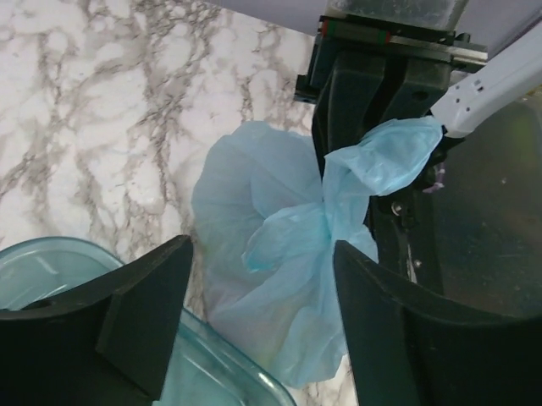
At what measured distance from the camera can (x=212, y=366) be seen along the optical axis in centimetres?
39.9

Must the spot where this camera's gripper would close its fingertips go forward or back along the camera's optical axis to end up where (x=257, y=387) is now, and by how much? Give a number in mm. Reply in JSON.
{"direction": "forward", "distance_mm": 214}

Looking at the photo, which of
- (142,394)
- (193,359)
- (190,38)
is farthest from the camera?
(190,38)

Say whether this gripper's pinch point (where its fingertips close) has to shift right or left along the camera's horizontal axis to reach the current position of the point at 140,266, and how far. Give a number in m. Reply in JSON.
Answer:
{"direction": "left", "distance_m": 0.036}

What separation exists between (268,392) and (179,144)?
0.350 meters

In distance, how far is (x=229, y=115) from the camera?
1.770 ft

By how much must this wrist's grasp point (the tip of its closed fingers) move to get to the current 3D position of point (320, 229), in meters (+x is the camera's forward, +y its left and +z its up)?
(0.035, -0.032, 0.006)

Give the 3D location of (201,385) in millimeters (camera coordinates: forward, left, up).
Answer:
(390, 85, -211)

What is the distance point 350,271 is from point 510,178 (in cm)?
77.6

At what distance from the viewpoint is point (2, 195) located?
0.395m

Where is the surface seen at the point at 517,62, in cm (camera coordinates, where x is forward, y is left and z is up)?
(38.3, -28.5, 16.9)

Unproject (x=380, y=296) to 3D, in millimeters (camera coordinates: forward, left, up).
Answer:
(85, -28, -23)

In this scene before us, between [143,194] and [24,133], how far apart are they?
17.0 cm

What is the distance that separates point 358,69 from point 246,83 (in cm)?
46.3

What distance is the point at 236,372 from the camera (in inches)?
15.30

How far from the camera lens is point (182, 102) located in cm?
52.0

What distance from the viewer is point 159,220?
0.444 metres

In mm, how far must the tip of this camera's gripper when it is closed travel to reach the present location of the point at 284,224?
34

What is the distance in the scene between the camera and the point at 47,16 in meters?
0.499

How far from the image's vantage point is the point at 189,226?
45.2cm

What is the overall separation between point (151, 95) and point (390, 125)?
17.32 inches

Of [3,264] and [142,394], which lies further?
[3,264]

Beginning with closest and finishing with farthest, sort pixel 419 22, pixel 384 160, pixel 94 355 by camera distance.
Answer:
pixel 94 355 < pixel 419 22 < pixel 384 160

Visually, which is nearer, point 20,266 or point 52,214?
point 20,266

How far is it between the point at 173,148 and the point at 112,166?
87 millimetres

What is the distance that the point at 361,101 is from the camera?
161 mm
